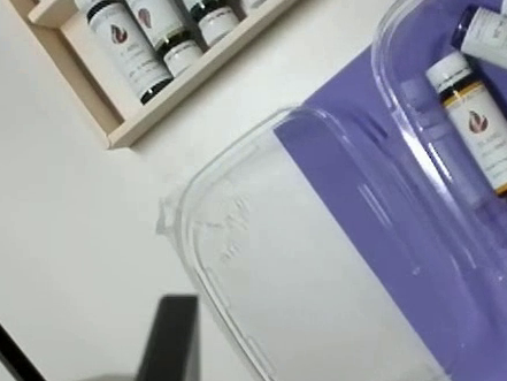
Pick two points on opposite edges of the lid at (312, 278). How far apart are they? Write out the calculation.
Real size ≈ 14.5 cm
Edge pixels: (229, 337), (421, 202)
Size in pixels = sqrt((421 - 229)^2 + (337 - 202)^2) = 235 px
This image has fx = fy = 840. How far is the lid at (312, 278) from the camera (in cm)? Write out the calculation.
Distance = focal length * real size / size in pixels = 840 * 14.5 / 235 = 51.8 cm
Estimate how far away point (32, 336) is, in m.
0.566
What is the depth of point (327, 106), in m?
0.480
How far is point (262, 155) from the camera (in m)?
0.497
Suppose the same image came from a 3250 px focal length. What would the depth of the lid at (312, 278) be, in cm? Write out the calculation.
Distance = focal length * real size / size in pixels = 3250 * 14.5 / 235 = 200.5 cm
